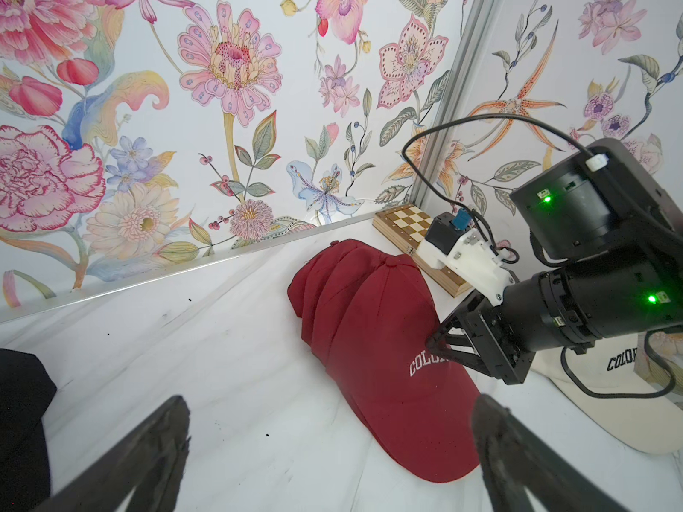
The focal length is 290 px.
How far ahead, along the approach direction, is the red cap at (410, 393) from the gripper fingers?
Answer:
Roughly 6.6 in
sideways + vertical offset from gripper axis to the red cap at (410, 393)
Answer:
Right: 3.7 in and down: 8.1 in
